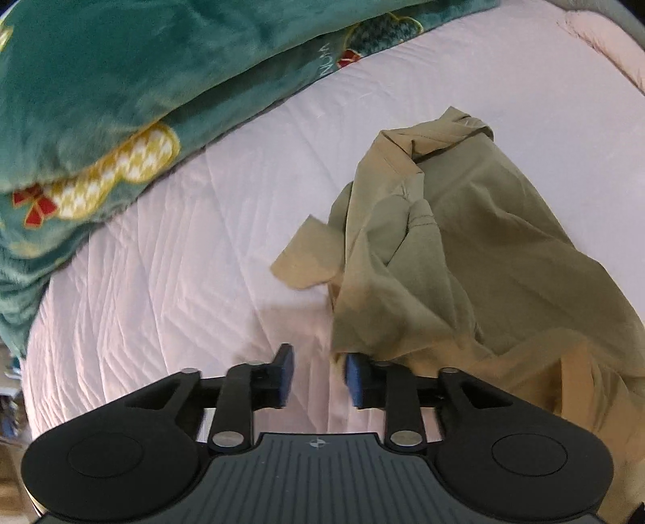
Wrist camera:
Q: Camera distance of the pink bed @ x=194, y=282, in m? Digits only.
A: 0.330
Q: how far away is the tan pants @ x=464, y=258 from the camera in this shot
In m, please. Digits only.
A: 0.229
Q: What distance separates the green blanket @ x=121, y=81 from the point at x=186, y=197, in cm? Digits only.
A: 18.4
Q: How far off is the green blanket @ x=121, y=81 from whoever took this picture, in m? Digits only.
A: 0.211
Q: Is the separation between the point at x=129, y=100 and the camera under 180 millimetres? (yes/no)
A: no
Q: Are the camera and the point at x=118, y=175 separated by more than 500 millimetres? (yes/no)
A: no
